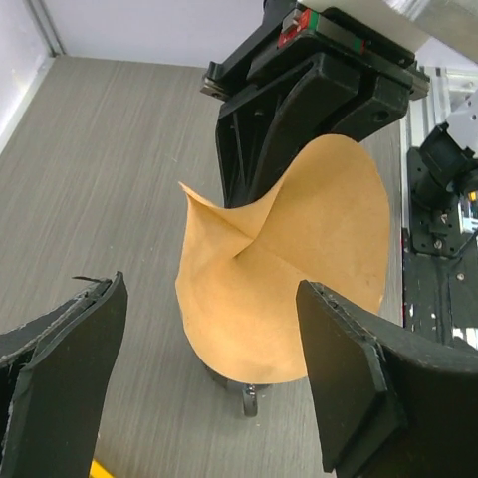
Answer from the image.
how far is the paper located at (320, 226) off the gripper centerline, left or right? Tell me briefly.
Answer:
Should be 5.1 centimetres right.
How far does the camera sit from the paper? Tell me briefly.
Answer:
Somewhere near 18.5 centimetres.
